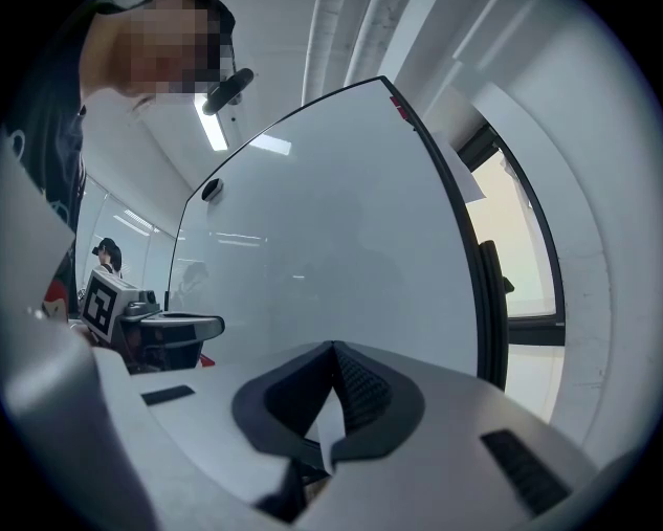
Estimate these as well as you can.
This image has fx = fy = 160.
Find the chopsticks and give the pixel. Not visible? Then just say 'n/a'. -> n/a
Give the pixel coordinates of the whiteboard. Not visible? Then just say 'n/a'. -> (331, 238)
